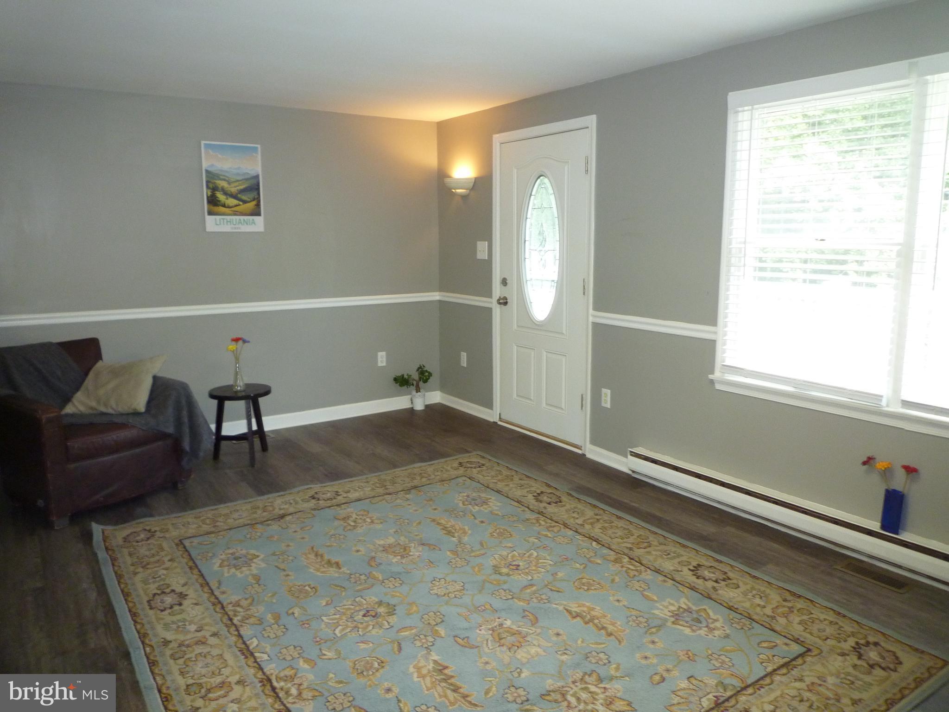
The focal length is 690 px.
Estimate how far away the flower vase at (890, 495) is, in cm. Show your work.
Edge pixels: (890, 461), (890, 534)
True size ≈ 30.6 cm
Size in the image = 534 - 461 = 73 px
Depth = focal length × true size / size in the image = 690 × 30.6 / 73 = 289.2 cm
